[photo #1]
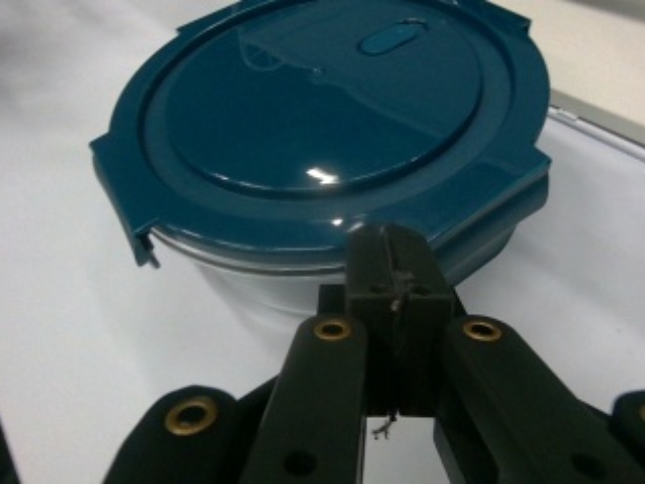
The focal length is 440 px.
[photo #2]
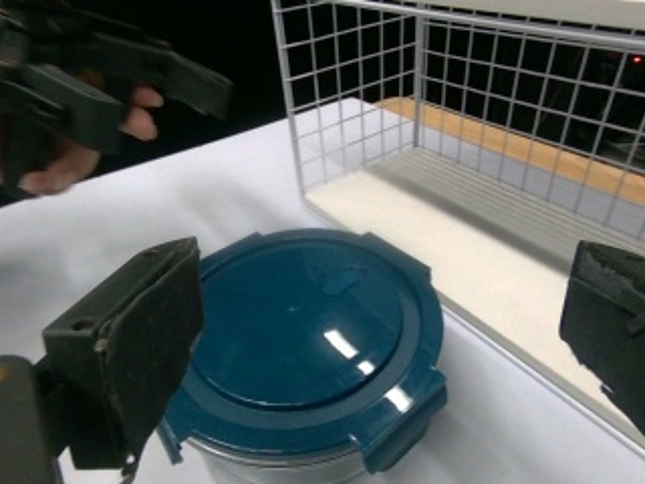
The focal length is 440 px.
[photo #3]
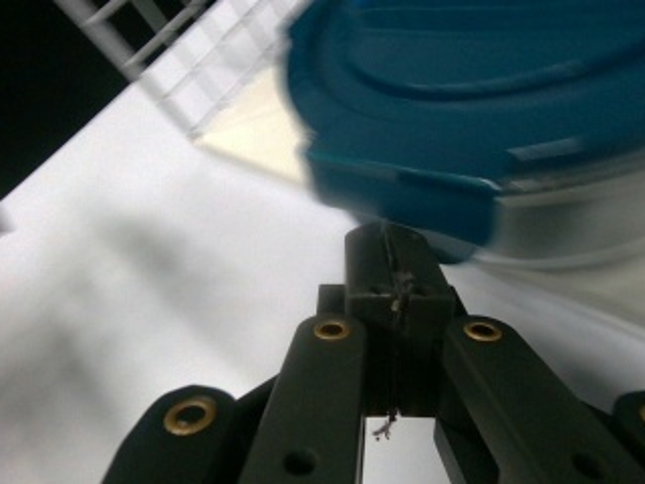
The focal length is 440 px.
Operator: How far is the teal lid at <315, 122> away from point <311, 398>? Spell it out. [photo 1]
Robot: four inches
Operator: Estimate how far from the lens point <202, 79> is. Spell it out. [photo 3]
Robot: fifteen inches
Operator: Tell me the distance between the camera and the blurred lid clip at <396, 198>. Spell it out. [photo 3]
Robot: four inches
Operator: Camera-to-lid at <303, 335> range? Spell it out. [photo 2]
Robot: eight inches
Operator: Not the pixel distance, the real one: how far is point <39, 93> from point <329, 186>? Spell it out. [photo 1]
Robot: twelve inches
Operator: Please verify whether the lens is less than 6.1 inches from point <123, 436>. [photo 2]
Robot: yes
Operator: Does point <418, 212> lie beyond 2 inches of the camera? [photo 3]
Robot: yes
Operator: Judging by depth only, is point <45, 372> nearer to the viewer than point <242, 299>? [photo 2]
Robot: yes
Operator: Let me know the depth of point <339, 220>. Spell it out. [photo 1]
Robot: four inches
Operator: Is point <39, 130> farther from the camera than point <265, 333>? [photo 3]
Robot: yes
